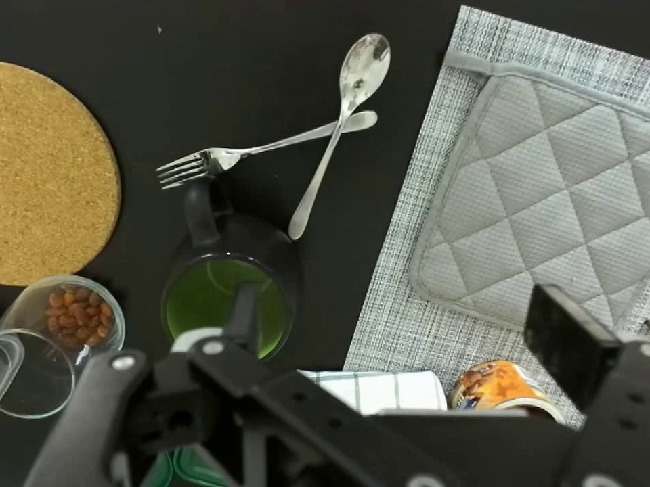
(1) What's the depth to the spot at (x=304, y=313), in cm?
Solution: About 44.9cm from the camera.
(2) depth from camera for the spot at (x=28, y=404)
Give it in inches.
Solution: About 16.5in from the camera.
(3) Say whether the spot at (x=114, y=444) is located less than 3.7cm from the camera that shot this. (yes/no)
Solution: no
